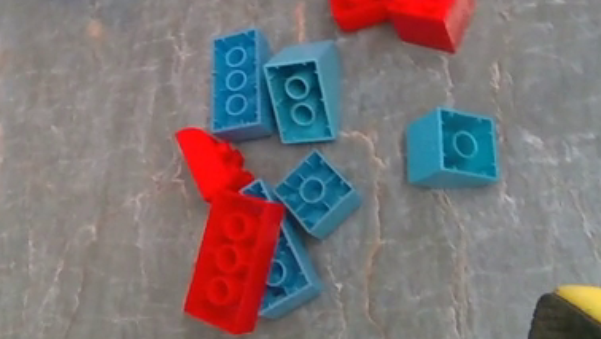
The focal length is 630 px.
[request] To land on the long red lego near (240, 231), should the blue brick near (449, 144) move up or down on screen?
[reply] down
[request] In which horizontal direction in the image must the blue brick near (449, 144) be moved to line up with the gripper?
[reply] left
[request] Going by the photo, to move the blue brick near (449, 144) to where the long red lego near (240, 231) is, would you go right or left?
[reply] left
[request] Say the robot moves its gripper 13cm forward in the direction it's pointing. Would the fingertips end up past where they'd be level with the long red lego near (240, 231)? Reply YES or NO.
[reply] NO.
